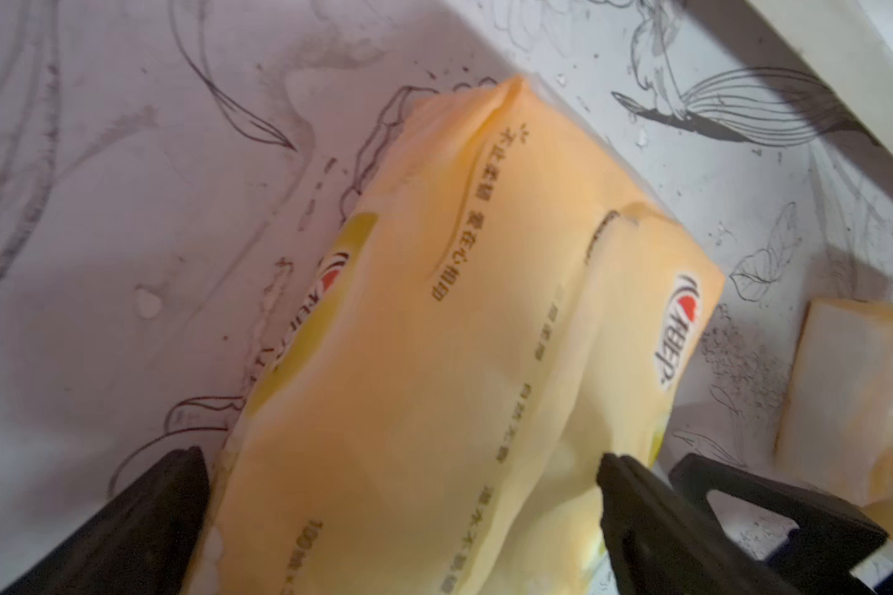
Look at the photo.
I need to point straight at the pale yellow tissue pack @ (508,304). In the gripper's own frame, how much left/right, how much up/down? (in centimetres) 2.1cm to the right; 3.8cm up
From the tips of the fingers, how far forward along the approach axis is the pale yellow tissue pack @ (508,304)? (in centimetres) approximately 0.9cm
